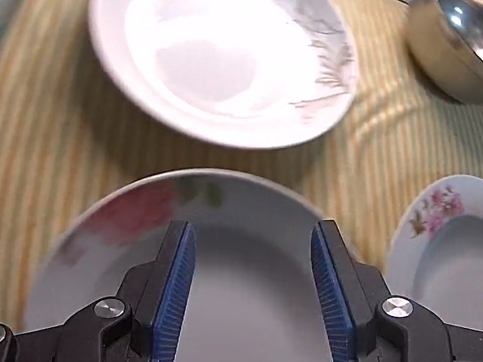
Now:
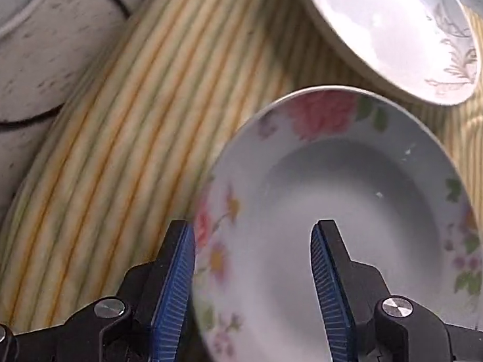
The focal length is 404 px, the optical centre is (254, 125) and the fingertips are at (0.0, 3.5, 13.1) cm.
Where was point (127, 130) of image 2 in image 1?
out of view
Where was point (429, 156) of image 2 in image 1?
[285, 213]
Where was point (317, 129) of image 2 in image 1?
[135, 231]
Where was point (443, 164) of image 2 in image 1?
[306, 217]
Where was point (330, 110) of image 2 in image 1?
[144, 207]
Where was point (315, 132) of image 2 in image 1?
[135, 234]
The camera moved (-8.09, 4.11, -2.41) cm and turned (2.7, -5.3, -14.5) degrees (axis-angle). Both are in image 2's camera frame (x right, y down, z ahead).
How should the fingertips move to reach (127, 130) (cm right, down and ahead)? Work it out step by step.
Match in image 1: out of view, so can't triangulate
Depth ≈ 18.3 cm
Right of the camera ≈ -6.0 cm
Down from the camera ≈ 0.2 cm
Offset = (right, down, depth) - fingertips = (-6.0, 0.2, 18.3) - (0.0, 3.5, 13.1) = (-6.0, -3.3, 5.2) cm
Between the fingers? no
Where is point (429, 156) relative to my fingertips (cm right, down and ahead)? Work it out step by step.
Match in image 1: (285, 213)
Lens distortion: too large to triangulate
Depth ≈ 22.1 cm
Right of the camera ≈ 10.3 cm
Down from the camera ≈ 1.8 cm
Offset = (right, down, depth) - fingertips = (10.3, 1.8, 22.1) - (0.0, 3.5, 13.1) = (10.3, -1.7, 9.0) cm
Between the fingers? no
